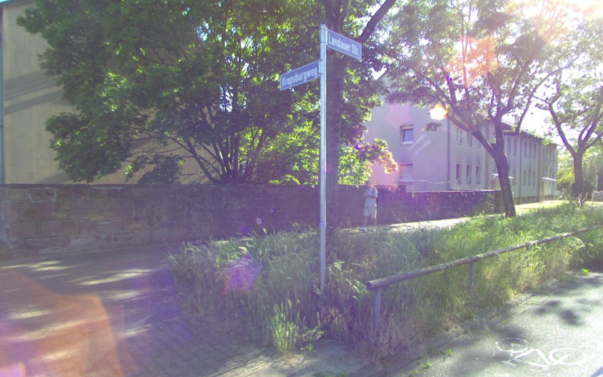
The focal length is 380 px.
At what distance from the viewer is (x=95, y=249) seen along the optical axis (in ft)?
26.4

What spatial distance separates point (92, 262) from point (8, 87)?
10.3 meters

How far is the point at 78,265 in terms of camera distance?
675 centimetres

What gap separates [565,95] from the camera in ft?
73.9

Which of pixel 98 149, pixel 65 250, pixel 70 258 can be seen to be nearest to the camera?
pixel 70 258

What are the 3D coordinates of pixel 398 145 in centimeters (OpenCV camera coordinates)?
(713, -307, 2864)

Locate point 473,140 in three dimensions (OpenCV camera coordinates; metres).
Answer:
(12.95, -3.52, 29.63)

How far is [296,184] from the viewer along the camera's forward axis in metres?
12.1

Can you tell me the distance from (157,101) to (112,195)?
2.25m

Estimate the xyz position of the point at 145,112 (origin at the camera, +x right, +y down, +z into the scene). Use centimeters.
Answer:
(-436, -203, 1052)

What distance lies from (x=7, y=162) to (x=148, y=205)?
324 inches

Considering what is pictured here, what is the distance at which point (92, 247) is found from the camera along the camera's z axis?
26.6 ft

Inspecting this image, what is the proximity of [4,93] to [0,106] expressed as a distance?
0.48 m

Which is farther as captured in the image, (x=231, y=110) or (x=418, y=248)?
(x=231, y=110)

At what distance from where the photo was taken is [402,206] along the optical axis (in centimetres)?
1632

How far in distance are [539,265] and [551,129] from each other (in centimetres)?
2610

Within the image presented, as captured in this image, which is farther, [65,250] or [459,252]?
[65,250]

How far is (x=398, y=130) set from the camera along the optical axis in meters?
28.6

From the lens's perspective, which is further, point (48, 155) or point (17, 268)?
point (48, 155)

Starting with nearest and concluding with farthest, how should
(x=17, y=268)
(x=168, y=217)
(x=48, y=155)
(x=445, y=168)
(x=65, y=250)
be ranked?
(x=17, y=268), (x=65, y=250), (x=168, y=217), (x=48, y=155), (x=445, y=168)

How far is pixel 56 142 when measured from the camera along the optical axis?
12.4m

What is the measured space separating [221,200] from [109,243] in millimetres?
2982

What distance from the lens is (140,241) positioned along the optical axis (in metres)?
8.79
